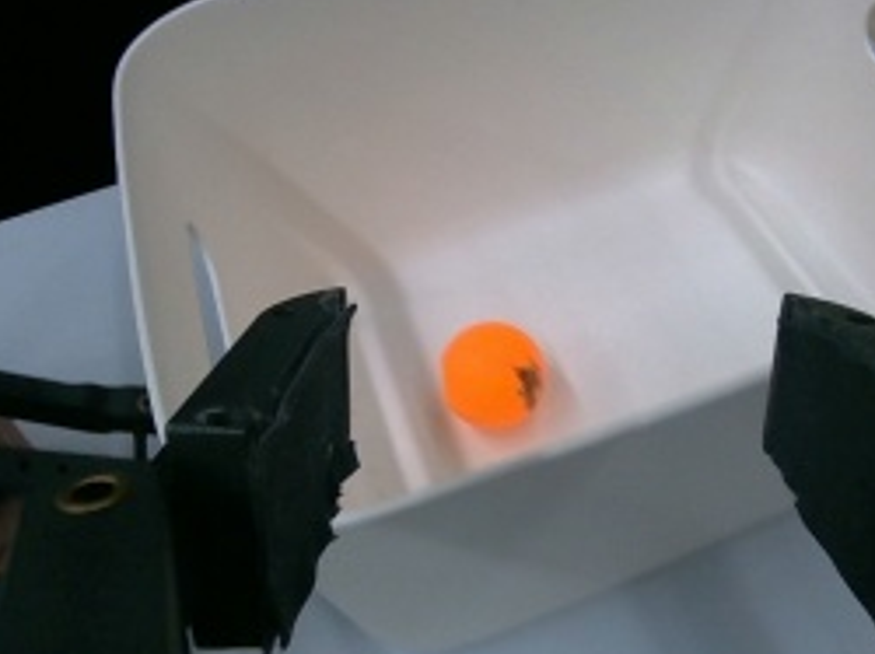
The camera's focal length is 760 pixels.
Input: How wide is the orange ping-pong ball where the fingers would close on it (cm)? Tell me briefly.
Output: My estimate is 3.8 cm.
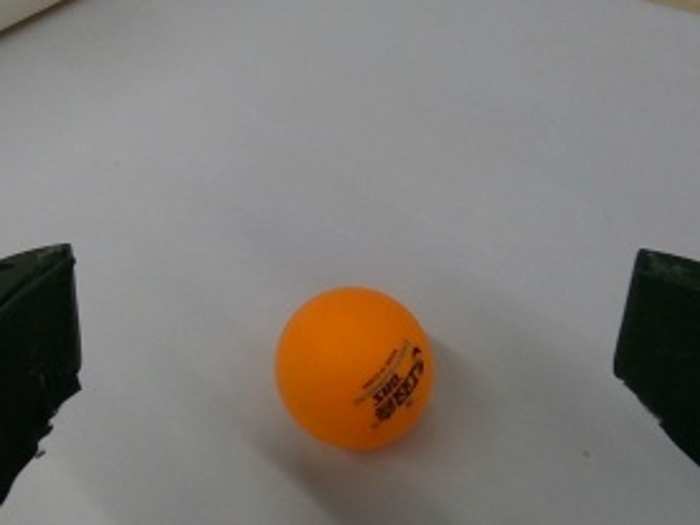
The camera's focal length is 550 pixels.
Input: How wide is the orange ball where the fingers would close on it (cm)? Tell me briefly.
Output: My estimate is 3.7 cm.
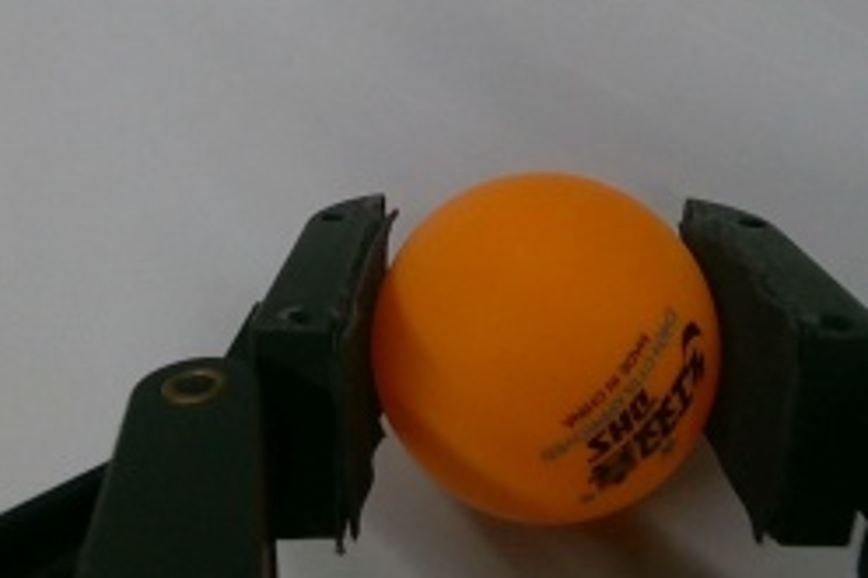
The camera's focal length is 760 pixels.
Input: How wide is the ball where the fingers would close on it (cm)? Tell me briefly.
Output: My estimate is 3.2 cm.
